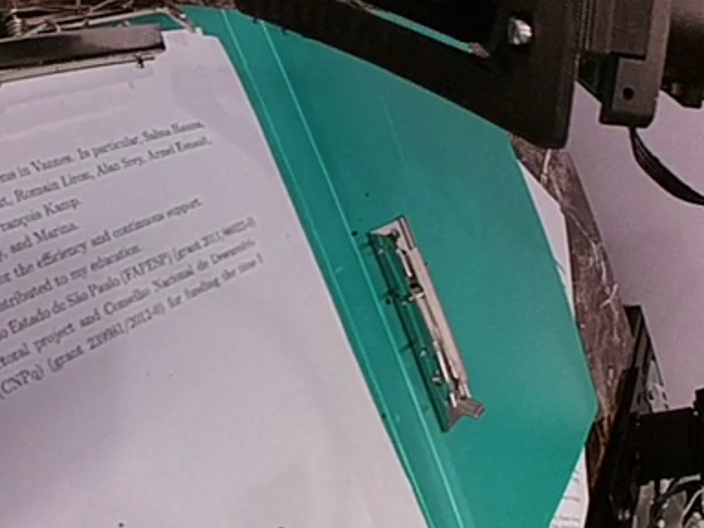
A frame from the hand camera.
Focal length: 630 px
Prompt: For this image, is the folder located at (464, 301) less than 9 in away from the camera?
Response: no

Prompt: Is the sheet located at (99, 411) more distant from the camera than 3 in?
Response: yes

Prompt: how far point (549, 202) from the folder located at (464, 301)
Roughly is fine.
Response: 8 in

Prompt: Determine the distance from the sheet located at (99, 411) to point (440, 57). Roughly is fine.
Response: 5 in

